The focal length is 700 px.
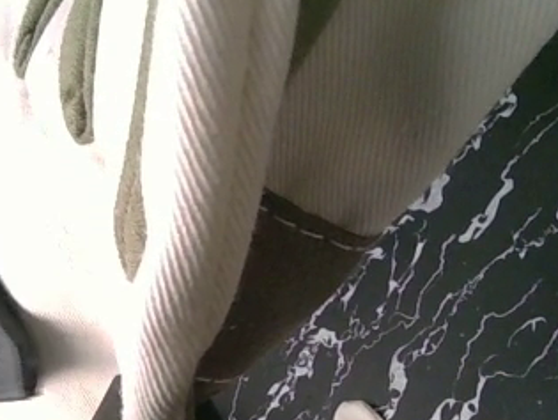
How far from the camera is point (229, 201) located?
0.077m

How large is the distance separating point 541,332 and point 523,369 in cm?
2.5

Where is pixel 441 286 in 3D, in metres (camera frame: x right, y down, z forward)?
(0.114, 0.055, 0.511)

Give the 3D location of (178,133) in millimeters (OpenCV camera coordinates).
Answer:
(-10, -8, 72)

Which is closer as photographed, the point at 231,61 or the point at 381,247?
the point at 231,61

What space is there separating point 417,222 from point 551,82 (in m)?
0.128

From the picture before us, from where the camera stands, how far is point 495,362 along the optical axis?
45.9 centimetres

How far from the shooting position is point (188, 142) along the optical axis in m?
0.072

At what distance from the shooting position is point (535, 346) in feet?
1.456

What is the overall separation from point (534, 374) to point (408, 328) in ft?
0.334

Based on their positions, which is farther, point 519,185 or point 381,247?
point 381,247

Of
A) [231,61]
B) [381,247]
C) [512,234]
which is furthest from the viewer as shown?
[381,247]

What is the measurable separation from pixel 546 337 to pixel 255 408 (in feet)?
0.850

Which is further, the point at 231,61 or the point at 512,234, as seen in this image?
the point at 512,234

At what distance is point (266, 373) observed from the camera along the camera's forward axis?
1.994ft

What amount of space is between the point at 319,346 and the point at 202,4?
0.523 metres

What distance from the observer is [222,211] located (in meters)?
0.076

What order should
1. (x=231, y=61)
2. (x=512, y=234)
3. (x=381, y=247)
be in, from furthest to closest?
(x=381, y=247)
(x=512, y=234)
(x=231, y=61)

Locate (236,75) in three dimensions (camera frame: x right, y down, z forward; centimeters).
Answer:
(-0.5, -1.4, 7.3)

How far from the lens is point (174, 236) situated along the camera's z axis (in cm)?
7.4

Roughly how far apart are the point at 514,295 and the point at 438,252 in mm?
71

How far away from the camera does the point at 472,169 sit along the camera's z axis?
53.1 cm

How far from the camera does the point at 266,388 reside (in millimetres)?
600
